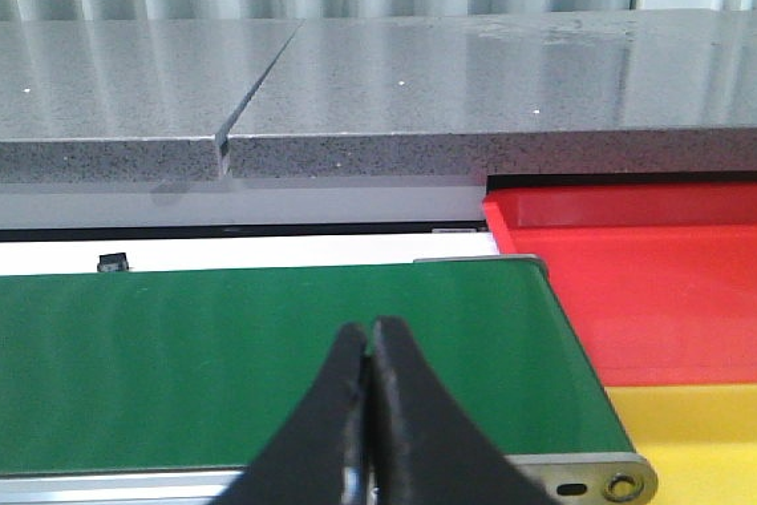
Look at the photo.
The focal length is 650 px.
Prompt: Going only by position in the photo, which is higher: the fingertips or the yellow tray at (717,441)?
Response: In the photo, the fingertips appear higher than the yellow tray at (717,441).

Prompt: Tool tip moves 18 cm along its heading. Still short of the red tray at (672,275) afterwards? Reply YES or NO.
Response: YES

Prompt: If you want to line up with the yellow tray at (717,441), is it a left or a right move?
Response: The answer is right.

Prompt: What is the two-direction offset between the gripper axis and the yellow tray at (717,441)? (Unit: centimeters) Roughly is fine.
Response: You'd move 18 cm to the right and 17 cm down.

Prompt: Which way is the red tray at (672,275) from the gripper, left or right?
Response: right

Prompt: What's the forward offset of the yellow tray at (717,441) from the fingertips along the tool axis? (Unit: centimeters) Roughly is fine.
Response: Close to 18 cm.

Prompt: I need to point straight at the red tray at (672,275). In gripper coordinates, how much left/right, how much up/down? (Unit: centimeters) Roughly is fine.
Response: To center the red tray at (672,275) on the tool axis, the gripper moves 22 cm to the right and 16 cm down.

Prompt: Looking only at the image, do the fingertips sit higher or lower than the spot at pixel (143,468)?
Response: The fingertips are higher in the image.

